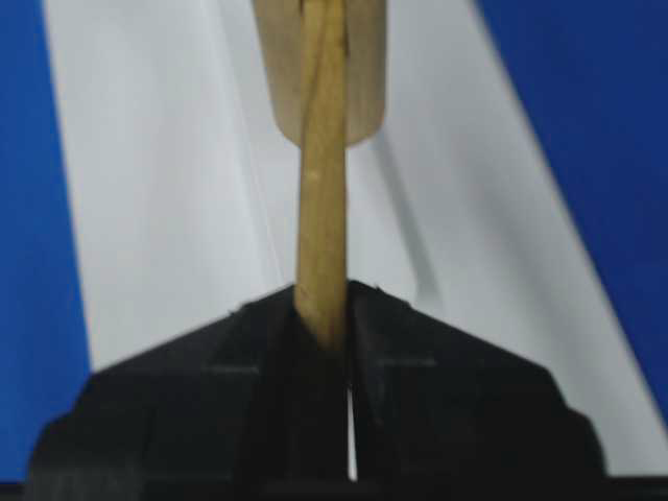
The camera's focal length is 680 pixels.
- lens-to-pixel (620, 186) distance: 0.34 meters
- Distance (pixel (620, 186), pixel (491, 79)): 0.09 meters
- point-to-point distance pixel (15, 293)–pixel (544, 119): 0.27 meters
- est. distance pixel (630, 157) to pixel (582, 122): 0.03 meters
- closest between pixel (630, 157) and pixel (15, 293): Pixel (15, 293)
